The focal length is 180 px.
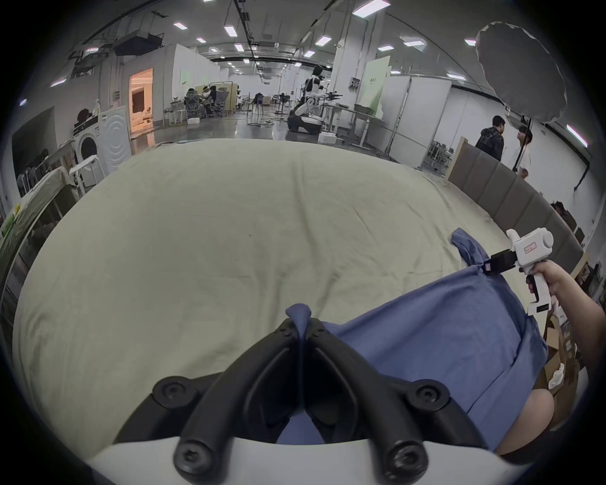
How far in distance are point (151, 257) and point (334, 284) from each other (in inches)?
10.08

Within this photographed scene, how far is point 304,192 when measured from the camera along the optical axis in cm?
38.0

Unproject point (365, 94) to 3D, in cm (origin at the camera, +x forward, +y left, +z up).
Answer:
(295.7, -138.9, 333.7)

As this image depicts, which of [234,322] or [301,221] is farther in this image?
[301,221]

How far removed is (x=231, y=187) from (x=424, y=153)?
298.9cm

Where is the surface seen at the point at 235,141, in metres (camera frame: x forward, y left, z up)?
(0.665, 0.293, 0.442)

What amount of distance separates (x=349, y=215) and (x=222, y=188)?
27.3cm

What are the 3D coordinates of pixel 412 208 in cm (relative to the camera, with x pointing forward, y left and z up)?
(44.0, -30.9, 9.9)

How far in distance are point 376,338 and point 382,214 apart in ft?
0.96

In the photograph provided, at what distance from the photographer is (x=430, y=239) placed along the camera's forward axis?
13.27 inches

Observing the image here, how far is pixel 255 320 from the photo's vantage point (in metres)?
0.17

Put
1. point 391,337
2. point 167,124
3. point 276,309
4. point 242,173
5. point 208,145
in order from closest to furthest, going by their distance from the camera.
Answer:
point 391,337
point 276,309
point 242,173
point 208,145
point 167,124

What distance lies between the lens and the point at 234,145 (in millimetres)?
619

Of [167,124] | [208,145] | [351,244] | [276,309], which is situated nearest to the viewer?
[276,309]

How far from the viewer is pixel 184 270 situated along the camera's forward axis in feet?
0.63

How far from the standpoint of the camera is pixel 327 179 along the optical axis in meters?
0.46

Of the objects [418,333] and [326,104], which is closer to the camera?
[418,333]

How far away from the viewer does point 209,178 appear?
378 millimetres

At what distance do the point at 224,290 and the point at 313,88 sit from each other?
397.0 cm

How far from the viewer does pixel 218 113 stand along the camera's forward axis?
4.73m

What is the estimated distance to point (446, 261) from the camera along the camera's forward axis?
0.29 meters

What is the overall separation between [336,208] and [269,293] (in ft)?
0.75
